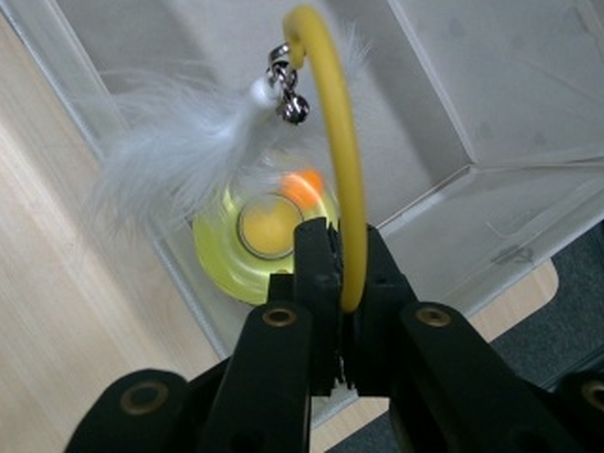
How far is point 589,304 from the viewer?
1.17 meters

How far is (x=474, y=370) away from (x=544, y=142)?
314mm

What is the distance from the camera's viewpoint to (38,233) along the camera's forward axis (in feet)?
1.14

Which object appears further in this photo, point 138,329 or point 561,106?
point 138,329

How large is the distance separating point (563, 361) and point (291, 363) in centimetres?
137.3

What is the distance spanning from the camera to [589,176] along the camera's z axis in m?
0.26

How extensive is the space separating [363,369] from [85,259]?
13.32 inches

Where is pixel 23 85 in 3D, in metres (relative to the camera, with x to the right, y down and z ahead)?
(-0.235, -0.119, 0.339)

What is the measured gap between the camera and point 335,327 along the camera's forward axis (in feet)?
0.28

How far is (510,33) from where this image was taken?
0.30m

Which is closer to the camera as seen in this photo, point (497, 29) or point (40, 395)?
point (497, 29)

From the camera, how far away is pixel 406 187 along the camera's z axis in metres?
0.40

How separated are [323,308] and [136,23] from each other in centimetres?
35.8

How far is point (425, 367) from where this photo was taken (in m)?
0.06

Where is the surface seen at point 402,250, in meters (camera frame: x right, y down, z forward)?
(0.082, 0.019, 0.335)

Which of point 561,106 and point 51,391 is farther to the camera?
point 51,391

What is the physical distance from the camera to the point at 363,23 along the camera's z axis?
0.38 meters

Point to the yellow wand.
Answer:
(338, 142)
